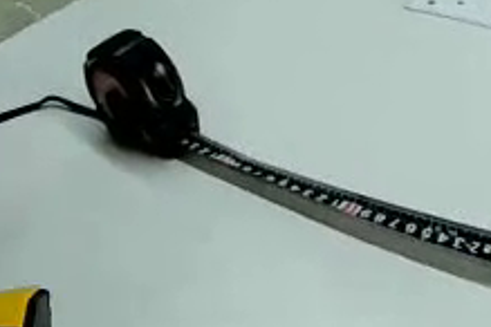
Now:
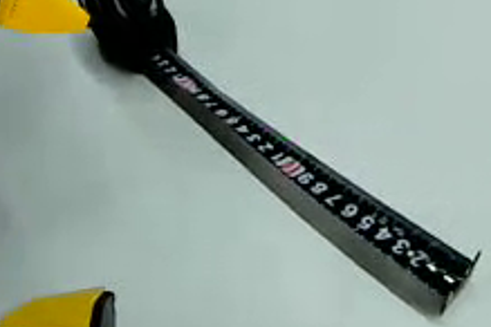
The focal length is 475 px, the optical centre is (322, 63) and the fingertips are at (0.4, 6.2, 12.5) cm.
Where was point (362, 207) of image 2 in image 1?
[418, 223]
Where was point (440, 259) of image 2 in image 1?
[490, 243]
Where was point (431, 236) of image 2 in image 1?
[478, 229]
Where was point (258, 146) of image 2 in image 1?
[315, 199]
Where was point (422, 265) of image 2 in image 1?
[480, 251]
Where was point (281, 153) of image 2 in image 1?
[337, 199]
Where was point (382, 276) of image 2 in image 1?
[449, 268]
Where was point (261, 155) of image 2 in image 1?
[322, 206]
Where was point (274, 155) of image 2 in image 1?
[332, 203]
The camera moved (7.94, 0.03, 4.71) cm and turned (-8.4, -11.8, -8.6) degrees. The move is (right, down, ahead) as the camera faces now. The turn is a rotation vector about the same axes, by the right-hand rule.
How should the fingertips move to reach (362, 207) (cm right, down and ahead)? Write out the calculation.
Same point in image 1: (418, 223)
Lens distortion: noticeable, but triangulation still works here
Corrected for the turn = (418, 223) rotated by (8.4, 11.8, 8.6) degrees = (498, 176)
Disparity in x = 498 - 362 = 136 px
Pixels from centre = 498 - 322 = 176 px
Depth = (focal length * move right - pixels from centre * move ahead) / disparity = (475 * 7.94 - 176 * 4.71) / 136 = (3771.5 - 828.96) / 136 = 2942.54 / 136 = 21.6 cm
Right of the camera: about 1.9 cm
Down from the camera: about 6.8 cm
From the fingertips = (right, down, depth) - fingertips = (1.9, 6.8, 21.6) - (0.4, 6.2, 12.5) = (1.5, 0.6, 9.1) cm
Would closing now pinch that exact spot? no
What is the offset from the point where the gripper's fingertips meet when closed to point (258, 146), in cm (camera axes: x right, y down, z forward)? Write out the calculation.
Same point in image 1: (315, 199)
Lens distortion: small
Corrected for the turn = (315, 199) rotated by (8.4, 11.8, 8.6) degrees = (397, 132)
Disparity in x = 397 - 258 = 139 px
Pixels from centre = 397 - 322 = 75 px
Depth = (focal length * move right - pixels from centre * move ahead) / disparity = (475 * 7.94 - 75 * 4.71) / 139 = (3771.5 - 353.25) / 139 = 3418.25 / 139 = 24.6 cm
Right of the camera = (x - centre x) * depth / focal length = (258 - 322) * 24.6 / 475 = -3.3 cm
Down from the camera = (y - centre y) * depth / focal length = (146 - 63) * 24.6 / 475 = 4.3 cm
From the fingertips = (right, down, depth) - fingertips = (-3.3, 4.3, 24.6) - (0.4, 6.2, 12.5) = (-3.7, -1.9, 12.1) cm
Would closing now pinch that exact spot? no
